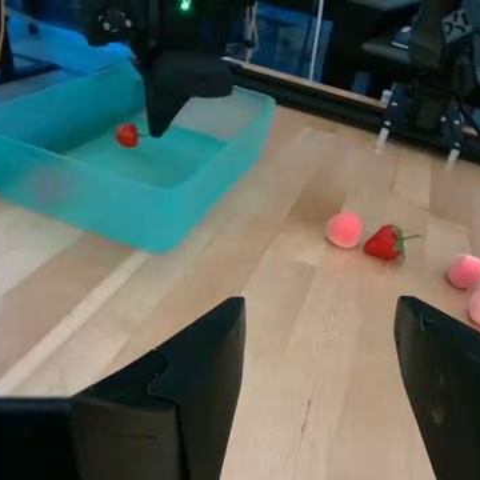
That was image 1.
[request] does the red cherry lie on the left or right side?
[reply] Left
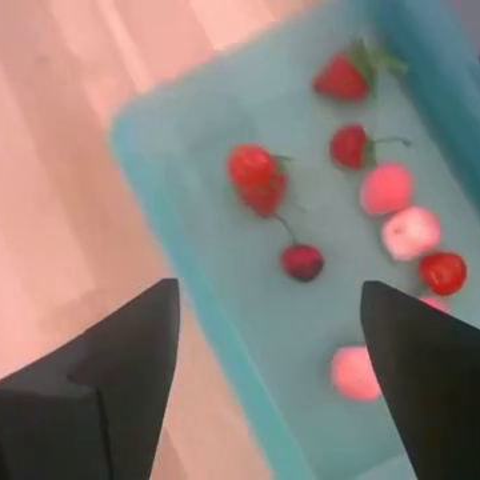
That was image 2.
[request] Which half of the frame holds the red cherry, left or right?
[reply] Right
